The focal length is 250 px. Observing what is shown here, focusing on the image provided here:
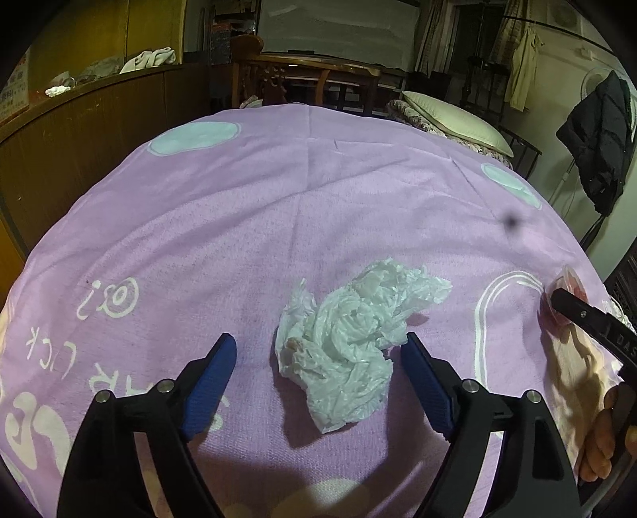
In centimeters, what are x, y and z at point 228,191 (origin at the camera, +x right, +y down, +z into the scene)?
(-7.9, -6.8, 19.4)

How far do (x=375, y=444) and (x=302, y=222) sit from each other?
150mm

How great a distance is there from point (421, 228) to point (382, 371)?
0.145 metres

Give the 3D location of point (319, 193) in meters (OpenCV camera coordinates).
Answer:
(0.000, -0.068, 0.208)

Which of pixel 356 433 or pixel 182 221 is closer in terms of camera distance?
pixel 356 433

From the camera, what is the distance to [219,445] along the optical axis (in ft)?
0.262

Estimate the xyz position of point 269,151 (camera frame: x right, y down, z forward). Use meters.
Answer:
(-0.060, -0.144, 0.269)

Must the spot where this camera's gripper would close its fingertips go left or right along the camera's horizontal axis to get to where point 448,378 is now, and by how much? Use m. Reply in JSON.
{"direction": "right", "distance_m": 0.047}

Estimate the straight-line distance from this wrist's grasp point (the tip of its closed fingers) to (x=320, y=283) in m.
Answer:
0.030

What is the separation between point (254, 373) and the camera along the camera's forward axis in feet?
0.344

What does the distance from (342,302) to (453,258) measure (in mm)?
121

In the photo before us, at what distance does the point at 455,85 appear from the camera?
5.087 ft

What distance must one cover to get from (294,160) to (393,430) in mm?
265

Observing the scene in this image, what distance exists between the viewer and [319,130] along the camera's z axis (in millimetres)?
348

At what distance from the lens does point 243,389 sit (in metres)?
0.099

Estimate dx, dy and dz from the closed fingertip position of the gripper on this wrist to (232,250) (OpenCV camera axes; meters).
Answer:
(-0.056, -0.048, 0.021)

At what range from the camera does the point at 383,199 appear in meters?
0.218

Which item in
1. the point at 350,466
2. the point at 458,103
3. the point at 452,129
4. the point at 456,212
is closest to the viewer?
the point at 350,466

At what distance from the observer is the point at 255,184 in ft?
0.680

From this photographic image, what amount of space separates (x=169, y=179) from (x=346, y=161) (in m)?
0.202

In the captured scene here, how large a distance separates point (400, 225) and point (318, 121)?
1.030 feet

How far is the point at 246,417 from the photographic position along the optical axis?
0.298 ft

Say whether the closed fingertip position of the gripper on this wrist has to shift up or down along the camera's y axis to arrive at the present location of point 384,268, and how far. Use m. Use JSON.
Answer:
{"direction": "up", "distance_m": 0.036}

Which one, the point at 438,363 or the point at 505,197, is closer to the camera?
the point at 438,363

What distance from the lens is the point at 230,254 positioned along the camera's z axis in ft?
0.491

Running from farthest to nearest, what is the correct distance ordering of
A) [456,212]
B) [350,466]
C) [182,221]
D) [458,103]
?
1. [458,103]
2. [456,212]
3. [182,221]
4. [350,466]

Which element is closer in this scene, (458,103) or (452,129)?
(452,129)
